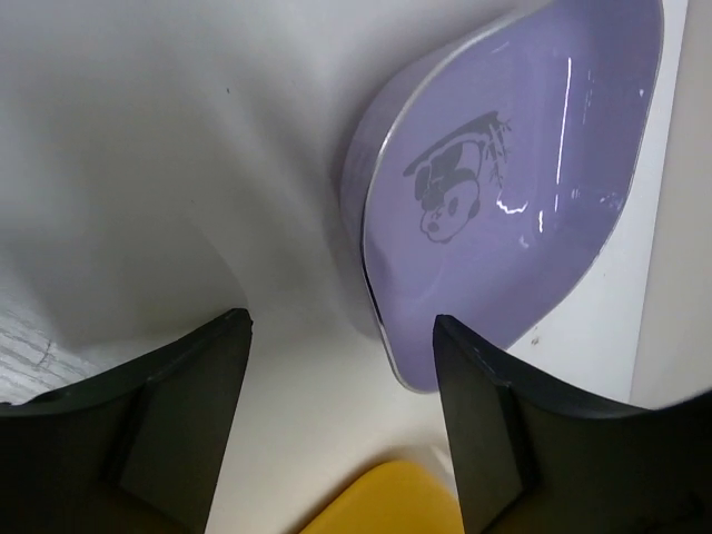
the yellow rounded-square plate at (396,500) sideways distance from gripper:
Right by 1.1 inches.
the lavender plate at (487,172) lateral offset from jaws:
Right by 2.5 inches.
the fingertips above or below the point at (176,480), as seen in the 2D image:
Above.
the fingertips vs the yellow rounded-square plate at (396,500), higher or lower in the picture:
Higher.
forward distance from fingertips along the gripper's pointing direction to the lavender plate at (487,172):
2.8 inches.
